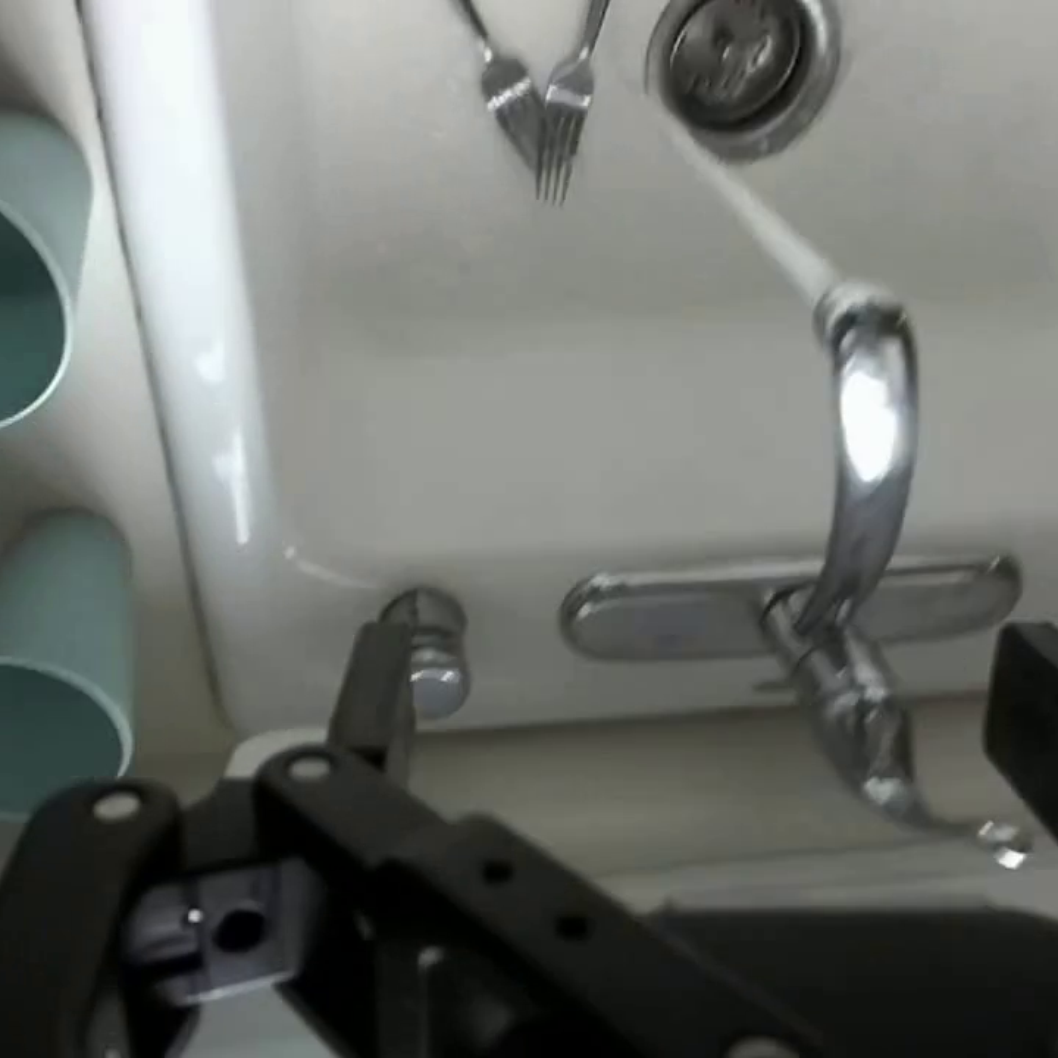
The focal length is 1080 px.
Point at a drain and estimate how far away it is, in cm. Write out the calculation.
Position in the image: (745, 53)
Edge pixels: (648, 80), (835, 80)
Apparent span = 835 - 648 = 187 px
Physical span ~ 11.1 cm
Distance = focal length * physical span / apparent span = 1080 * 11.1 / 187 = 64.1 cm
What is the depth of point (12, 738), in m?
0.46
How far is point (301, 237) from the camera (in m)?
0.62
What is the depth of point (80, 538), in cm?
49.0
